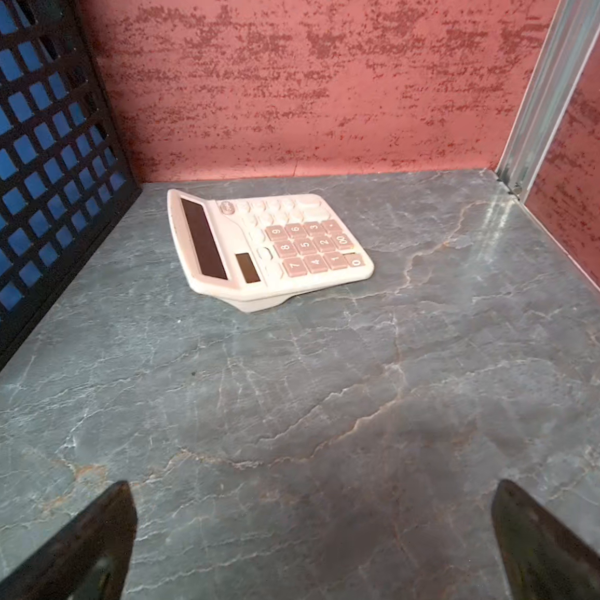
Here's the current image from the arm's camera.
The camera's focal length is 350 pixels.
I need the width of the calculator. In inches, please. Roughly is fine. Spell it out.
six inches

